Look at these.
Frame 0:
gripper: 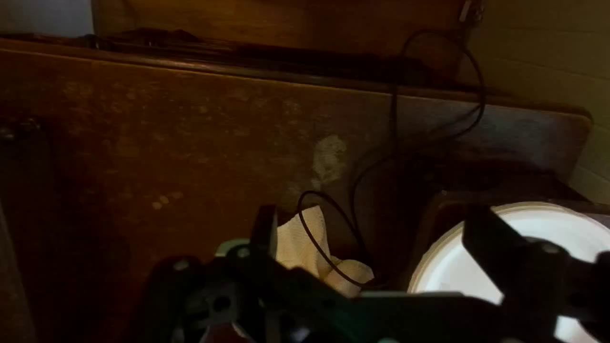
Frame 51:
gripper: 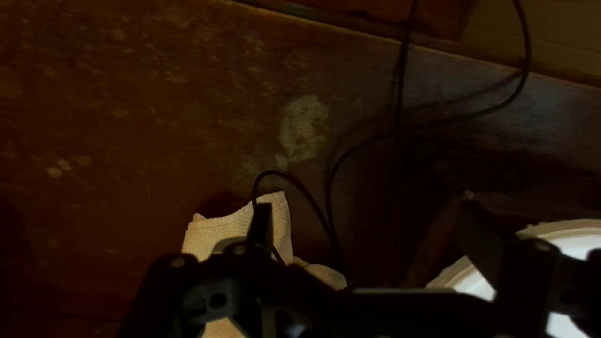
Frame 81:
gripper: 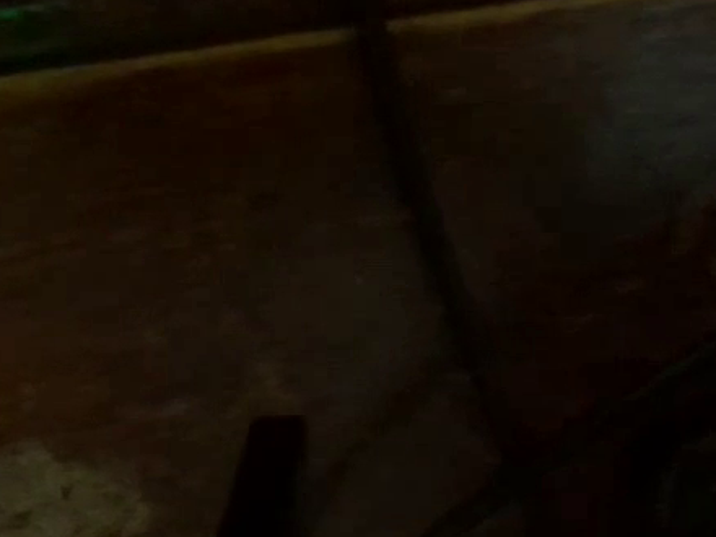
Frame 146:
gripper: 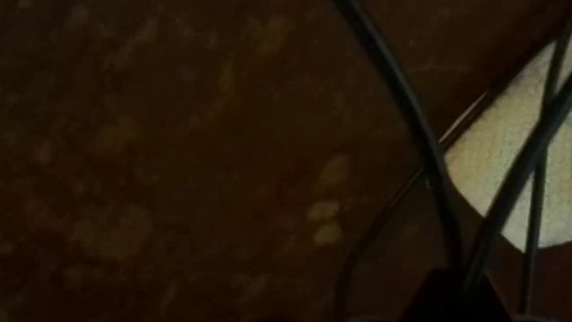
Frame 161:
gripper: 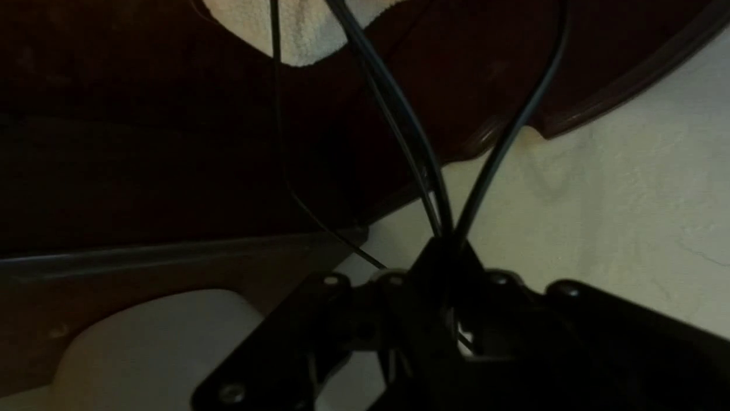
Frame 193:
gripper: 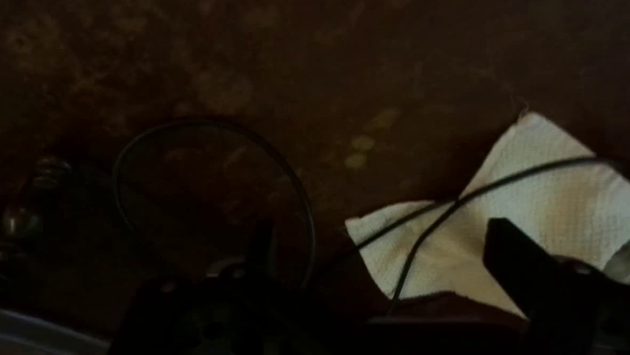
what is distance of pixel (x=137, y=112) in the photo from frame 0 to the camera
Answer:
50.5 cm
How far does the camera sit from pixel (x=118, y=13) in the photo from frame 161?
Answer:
26.4 cm
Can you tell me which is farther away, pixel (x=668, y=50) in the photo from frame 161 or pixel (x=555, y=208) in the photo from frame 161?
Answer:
Pixel (x=555, y=208) in the photo from frame 161
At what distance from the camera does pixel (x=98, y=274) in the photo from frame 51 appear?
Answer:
47.2 cm
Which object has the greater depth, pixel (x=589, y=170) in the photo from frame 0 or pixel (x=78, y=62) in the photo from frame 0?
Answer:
Pixel (x=589, y=170) in the photo from frame 0
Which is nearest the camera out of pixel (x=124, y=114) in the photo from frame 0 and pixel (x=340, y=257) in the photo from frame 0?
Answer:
Pixel (x=124, y=114) in the photo from frame 0
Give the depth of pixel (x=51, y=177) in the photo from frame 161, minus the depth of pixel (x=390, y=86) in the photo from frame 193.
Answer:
3.8 cm
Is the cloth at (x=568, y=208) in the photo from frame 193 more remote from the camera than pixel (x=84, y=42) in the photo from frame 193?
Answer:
Yes
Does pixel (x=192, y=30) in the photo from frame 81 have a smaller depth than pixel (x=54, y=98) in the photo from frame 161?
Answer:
Yes
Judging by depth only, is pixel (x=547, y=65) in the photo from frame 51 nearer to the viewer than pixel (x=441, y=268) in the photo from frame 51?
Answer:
No
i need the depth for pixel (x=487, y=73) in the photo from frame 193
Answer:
23.6 cm
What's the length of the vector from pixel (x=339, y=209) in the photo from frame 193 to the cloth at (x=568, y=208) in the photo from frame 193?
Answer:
17.1 cm
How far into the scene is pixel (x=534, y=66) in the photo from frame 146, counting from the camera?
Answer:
29.3 cm
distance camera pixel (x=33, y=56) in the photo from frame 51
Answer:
33.7 cm
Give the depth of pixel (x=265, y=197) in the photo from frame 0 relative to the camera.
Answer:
55.8 cm
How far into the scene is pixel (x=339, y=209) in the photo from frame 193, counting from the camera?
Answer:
33.0 cm
